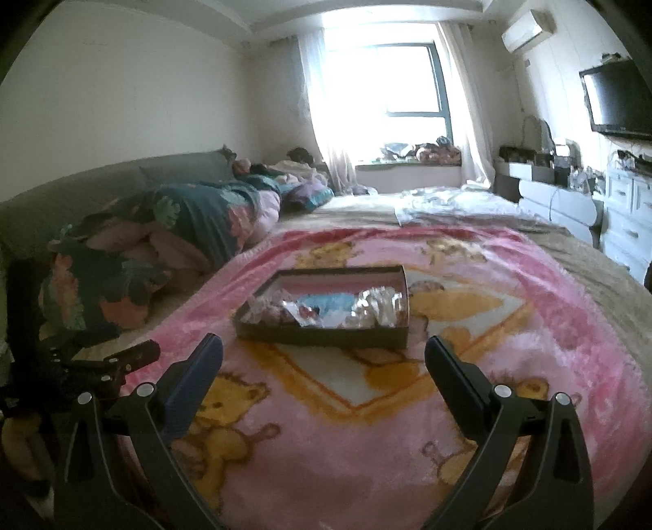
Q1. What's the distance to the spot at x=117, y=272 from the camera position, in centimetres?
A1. 52.4 cm

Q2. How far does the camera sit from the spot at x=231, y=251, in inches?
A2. 29.1 in

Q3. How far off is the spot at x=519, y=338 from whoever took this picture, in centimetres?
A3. 29.6 cm

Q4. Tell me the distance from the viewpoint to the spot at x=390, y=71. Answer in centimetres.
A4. 260.7 cm

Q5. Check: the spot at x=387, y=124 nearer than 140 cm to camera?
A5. No

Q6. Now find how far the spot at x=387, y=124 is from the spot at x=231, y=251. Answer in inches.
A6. 122.0 in

